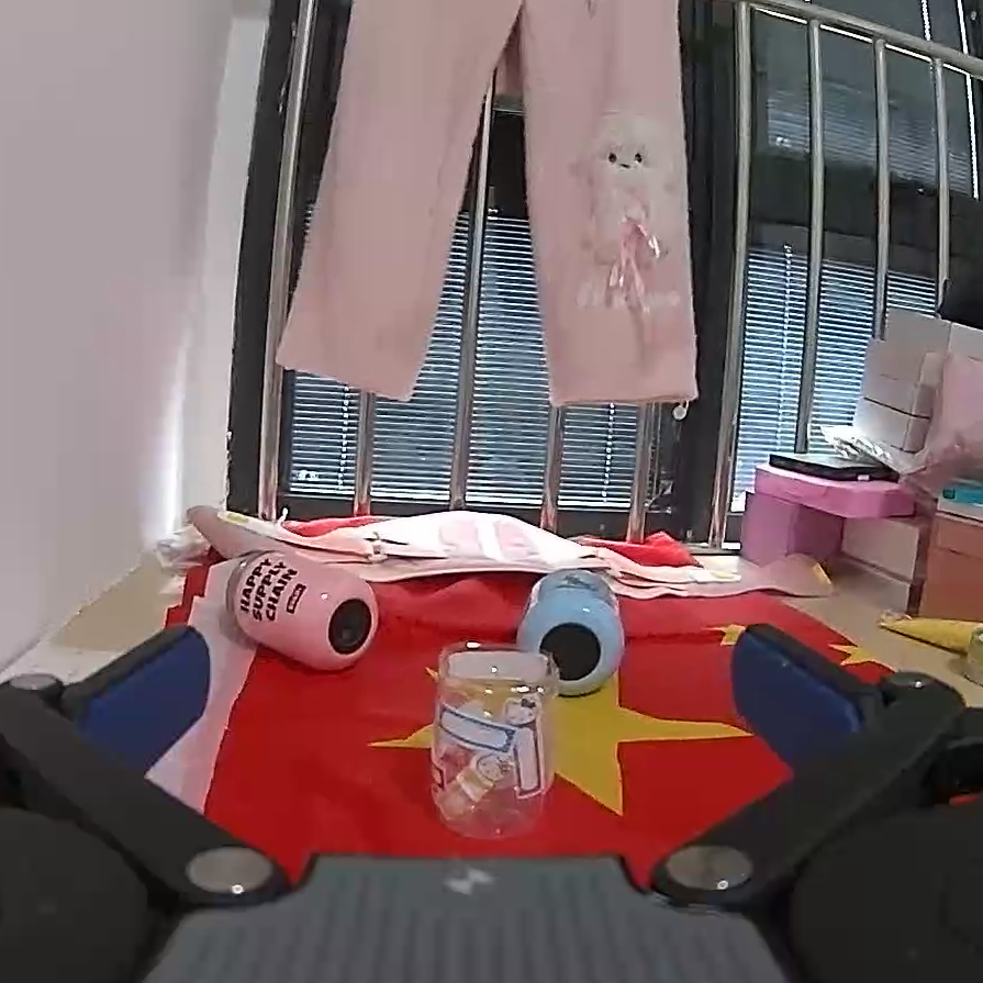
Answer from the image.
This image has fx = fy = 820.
**Would the horizontal pixel coordinate of the centre be smaller than that of the toppled pink cup?
(a) yes (b) no**
b

**If this photo were flipped top-to-bottom, on which side would the red flag cloth near (697, 779) appear, left or right?
(a) right (b) left**
a

